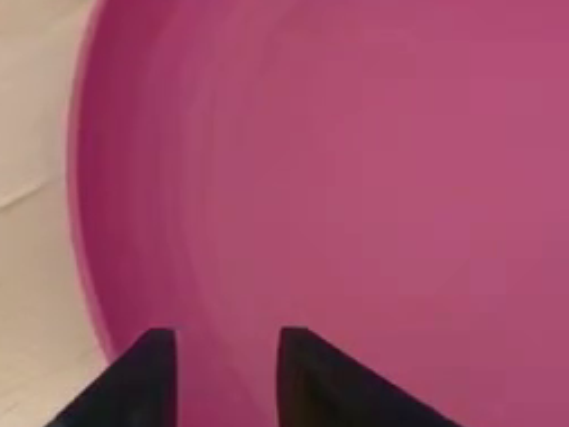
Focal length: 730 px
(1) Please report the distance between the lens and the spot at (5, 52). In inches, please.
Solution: 8.6
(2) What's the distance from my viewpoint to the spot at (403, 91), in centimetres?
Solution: 22.9
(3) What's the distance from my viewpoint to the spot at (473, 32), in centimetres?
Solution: 24.0
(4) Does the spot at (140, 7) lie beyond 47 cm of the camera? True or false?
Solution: False.
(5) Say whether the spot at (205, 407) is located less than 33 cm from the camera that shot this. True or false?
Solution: True.
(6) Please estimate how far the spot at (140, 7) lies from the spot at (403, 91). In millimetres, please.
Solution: 82
